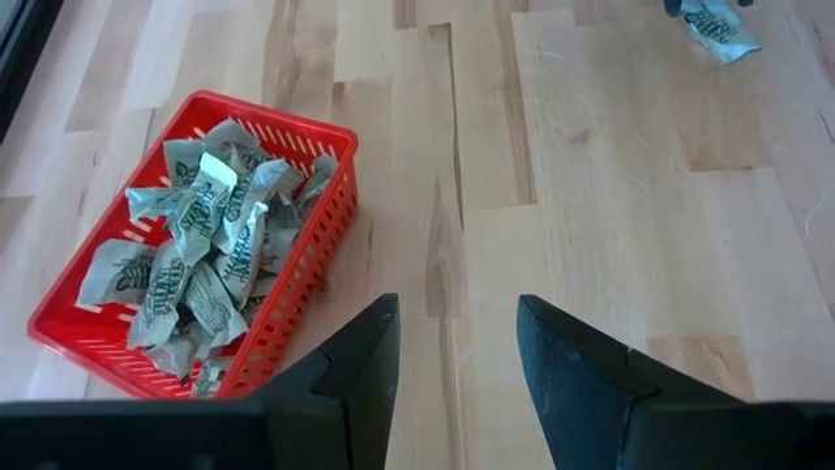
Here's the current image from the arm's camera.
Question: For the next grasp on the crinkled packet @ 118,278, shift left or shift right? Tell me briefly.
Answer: Hmm, left.

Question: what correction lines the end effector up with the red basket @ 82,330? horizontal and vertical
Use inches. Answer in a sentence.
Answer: Adjust 7.2 in left and 2.4 in down.

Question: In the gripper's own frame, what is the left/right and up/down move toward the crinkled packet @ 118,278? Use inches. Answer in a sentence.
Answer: Move 6.4 in left and 1.4 in down.

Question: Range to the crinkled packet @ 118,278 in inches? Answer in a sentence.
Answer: Its depth is about 8.3 in.

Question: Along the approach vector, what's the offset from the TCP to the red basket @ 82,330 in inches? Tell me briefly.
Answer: 3.4 in in the pointing direction.

